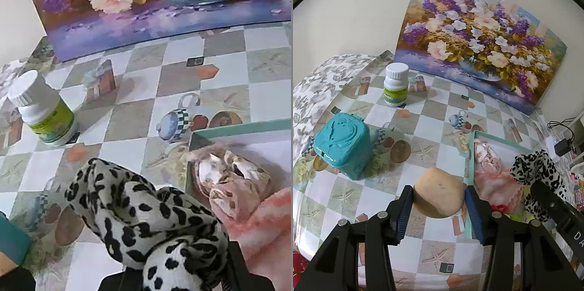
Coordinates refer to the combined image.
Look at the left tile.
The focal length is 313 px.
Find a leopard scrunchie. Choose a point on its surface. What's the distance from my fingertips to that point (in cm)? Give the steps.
Where the fingertips would meet: pixel (184, 253), depth ≈ 12.9 cm
Leopard scrunchie: pixel (157, 231), depth ≈ 9.5 cm
Ahead = object depth - fingertip depth = 9.5 - 12.9 = -3.4 cm
Right of the fingertips ≈ -0.9 cm
Down from the fingertips ≈ -1.7 cm
Straight-line distance = √(ahead² + right² + down²) = √((-3.4)² + (-0.9)² + (-1.7)²) = 3.9 cm
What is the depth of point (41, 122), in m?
0.365
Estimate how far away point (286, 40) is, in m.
0.399
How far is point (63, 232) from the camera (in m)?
0.327
